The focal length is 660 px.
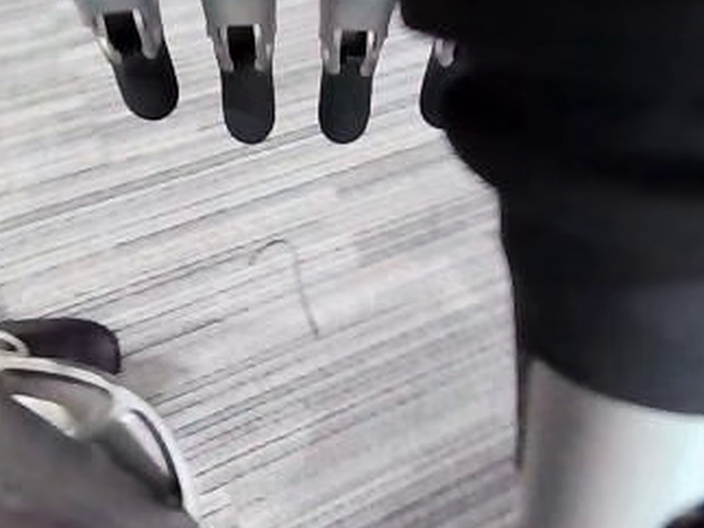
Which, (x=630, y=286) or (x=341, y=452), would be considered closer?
(x=630, y=286)

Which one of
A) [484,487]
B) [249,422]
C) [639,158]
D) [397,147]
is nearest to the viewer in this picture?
[639,158]

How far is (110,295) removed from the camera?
0.563 m

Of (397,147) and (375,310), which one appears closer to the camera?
(375,310)

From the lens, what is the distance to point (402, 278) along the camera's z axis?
0.634 m

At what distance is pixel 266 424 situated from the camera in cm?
56.9

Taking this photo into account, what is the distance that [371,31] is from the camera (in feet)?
0.516

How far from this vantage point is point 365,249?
0.632 metres

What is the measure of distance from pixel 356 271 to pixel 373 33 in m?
0.471

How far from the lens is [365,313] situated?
0.617m

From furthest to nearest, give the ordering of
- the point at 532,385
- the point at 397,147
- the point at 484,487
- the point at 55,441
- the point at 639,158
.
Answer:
the point at 397,147 → the point at 484,487 → the point at 55,441 → the point at 532,385 → the point at 639,158

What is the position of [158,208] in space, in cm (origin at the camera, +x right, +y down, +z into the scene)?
(-17.8, -5.0, 59.3)

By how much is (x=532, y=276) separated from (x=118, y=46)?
0.118 metres

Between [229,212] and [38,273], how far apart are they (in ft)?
0.575

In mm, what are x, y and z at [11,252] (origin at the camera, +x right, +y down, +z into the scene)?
(-292, -10, 550)

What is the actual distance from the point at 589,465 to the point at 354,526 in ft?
1.737

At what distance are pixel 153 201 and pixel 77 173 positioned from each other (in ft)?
0.232

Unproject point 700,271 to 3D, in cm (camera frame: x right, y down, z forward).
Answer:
(3.2, 0.1, 6.2)

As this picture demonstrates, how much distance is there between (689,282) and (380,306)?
56.0 centimetres

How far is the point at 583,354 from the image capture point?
0.237 ft

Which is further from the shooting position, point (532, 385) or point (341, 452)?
point (341, 452)

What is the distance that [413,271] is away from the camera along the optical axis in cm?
63.9

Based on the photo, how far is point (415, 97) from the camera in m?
0.688
